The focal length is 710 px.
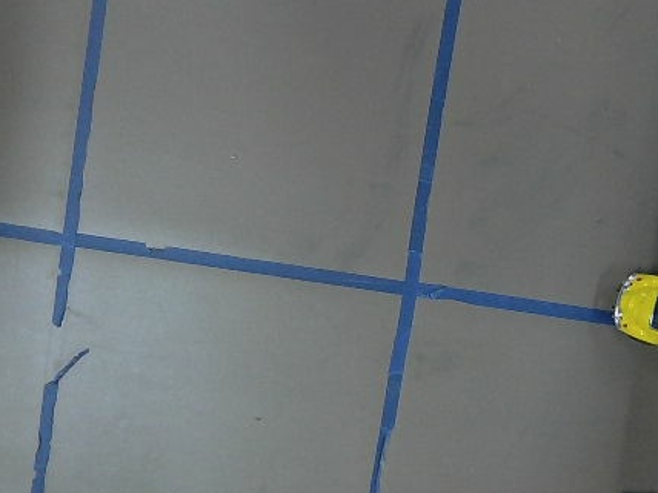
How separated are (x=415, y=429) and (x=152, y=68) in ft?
1.047

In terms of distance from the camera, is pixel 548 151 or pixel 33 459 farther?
pixel 33 459

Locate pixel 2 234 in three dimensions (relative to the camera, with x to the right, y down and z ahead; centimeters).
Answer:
(-23.5, -0.9, 51.9)

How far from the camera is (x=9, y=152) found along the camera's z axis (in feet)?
1.688

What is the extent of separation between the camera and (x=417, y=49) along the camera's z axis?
1.623 feet

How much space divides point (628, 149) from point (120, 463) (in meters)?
0.429

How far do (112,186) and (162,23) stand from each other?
0.120 metres

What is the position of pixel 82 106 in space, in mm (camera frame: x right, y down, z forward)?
(-175, -99, 510)

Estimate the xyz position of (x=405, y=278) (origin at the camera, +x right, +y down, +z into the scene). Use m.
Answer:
(0.054, 0.023, 0.506)

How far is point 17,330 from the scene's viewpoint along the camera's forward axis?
0.523 m

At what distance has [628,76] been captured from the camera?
1.602ft

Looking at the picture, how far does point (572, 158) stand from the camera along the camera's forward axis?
49.4 centimetres

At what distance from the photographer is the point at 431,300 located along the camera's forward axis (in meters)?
0.506

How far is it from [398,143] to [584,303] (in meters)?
0.175

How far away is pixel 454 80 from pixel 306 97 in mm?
104

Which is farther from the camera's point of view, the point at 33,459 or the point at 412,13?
the point at 33,459

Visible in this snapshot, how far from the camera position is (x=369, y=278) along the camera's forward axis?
0.507m

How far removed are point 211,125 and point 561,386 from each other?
31.2 cm

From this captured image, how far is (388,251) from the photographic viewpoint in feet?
1.658

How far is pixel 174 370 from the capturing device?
1.705ft

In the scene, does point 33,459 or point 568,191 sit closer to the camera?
point 568,191
